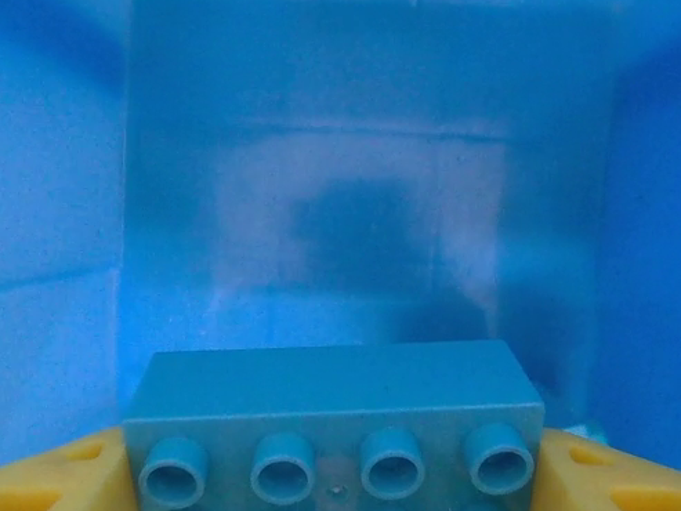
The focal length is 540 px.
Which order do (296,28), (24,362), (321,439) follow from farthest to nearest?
(296,28)
(24,362)
(321,439)

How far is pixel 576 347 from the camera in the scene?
0.142 meters

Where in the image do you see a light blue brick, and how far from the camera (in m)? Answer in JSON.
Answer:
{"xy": [334, 395], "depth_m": 0.082}

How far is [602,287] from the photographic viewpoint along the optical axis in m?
0.139

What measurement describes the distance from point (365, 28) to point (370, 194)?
0.041m

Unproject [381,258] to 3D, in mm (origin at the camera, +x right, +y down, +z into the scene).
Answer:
(11, 1, 141)

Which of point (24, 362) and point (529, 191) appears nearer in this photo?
point (24, 362)

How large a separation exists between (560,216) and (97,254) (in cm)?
11.8

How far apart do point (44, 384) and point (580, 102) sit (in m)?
0.144

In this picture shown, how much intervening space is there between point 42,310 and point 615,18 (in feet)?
0.496

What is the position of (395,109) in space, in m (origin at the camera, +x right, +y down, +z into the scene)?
(0.014, -0.037, 0.138)

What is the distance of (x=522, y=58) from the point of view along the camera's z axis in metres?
0.135

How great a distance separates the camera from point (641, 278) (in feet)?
0.419

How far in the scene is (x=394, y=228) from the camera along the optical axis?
0.141 metres

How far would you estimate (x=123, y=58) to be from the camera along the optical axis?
13.6cm

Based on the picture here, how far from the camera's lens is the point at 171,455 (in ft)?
0.248

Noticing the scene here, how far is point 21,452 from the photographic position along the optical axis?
4.44 inches

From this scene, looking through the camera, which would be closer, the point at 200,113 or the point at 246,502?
the point at 246,502
